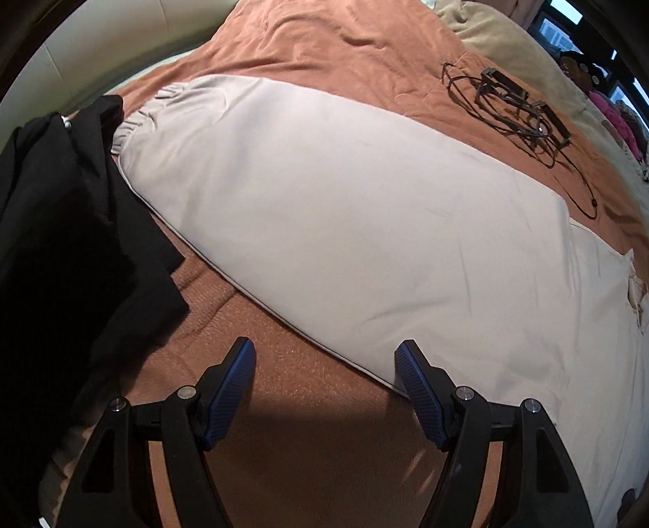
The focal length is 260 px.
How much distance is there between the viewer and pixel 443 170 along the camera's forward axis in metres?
0.189

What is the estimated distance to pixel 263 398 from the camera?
10.9cm

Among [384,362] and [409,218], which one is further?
[409,218]

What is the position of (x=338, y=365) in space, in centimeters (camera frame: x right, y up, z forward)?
(0.7, -5.1, 12.2)

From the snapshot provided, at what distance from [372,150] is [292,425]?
0.192 meters

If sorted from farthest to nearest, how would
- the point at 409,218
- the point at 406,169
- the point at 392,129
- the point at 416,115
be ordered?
the point at 416,115 > the point at 392,129 > the point at 406,169 > the point at 409,218

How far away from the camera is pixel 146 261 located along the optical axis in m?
0.113

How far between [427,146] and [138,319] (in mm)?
253

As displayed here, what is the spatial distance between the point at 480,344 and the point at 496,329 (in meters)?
0.018

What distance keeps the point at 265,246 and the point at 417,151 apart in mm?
154

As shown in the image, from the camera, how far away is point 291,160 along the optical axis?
169 millimetres

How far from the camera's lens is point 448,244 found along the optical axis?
0.501 ft

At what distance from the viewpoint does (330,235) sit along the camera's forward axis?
0.145 meters

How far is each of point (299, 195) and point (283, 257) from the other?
4.4 cm

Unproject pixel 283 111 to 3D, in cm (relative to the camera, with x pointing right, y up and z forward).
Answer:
(-3.7, 13.8, 19.9)

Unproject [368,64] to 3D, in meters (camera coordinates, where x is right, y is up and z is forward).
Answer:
(0.064, 0.290, 0.285)

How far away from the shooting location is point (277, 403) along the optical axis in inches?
4.28

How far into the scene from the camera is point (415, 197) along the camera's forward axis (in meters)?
0.167

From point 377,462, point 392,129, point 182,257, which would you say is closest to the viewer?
point 377,462

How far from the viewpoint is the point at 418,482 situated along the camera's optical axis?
9.4 cm

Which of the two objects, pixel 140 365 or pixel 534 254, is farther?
pixel 534 254

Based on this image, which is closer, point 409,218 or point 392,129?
point 409,218

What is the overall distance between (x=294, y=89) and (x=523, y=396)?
1.099ft
